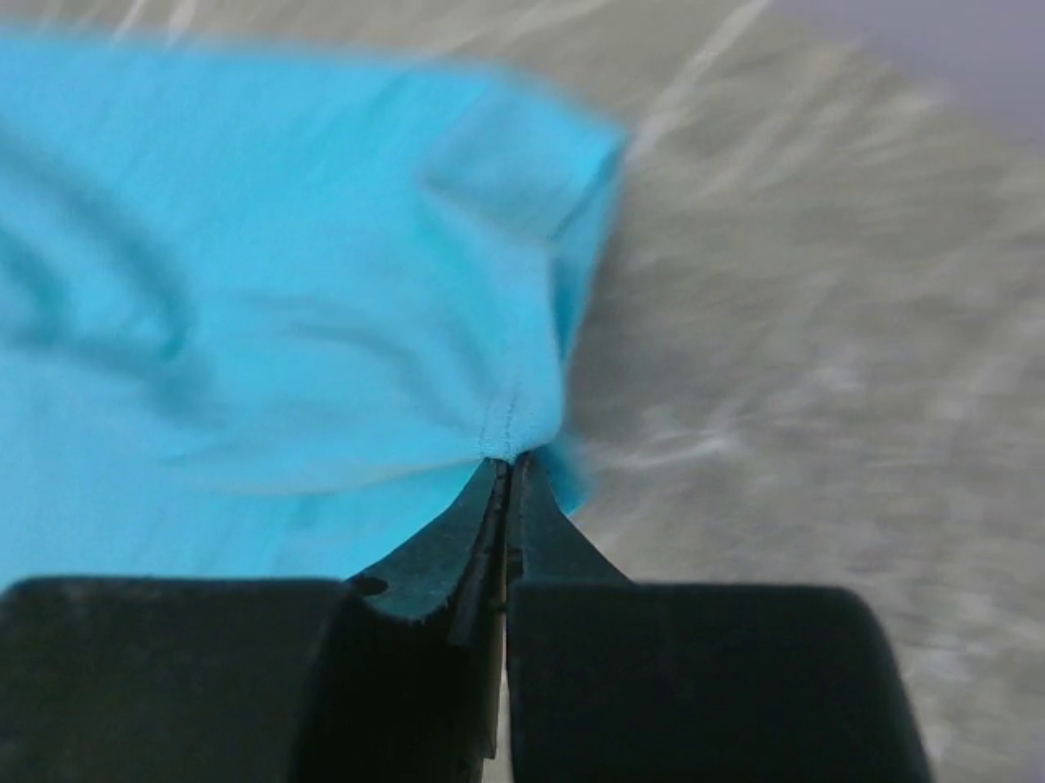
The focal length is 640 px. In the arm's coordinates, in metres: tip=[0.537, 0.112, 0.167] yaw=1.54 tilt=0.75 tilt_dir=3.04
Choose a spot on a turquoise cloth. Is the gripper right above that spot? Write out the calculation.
Turquoise cloth: pixel (296, 273)
Where the gripper would land: (505, 390)
Offset right in the picture ≈ -0.092 m
Offset up in the picture ≈ 0.053 m
Picture right, in the arm's axes = (cos(yaw), sin(yaw)) = (cos(1.54), sin(1.54)) = (0.031, 1.000)
Picture up, in the arm's axes = (-sin(yaw), cos(yaw)) = (-1.000, 0.031)
Move = offset right * picture right + offset up * picture up = -0.092 * (0.031, 1.000) + 0.053 * (-1.000, 0.031) = (-0.056, -0.090) m
Target = tip + move = (0.537, 0.112) + (-0.056, -0.090) = (0.481, 0.022) m
Distance to move = sqrt((-0.056)^2 + (-0.090)^2) = 0.106 m
Lined up (within 0.02 m)? 0.106 >= 0.02, so no
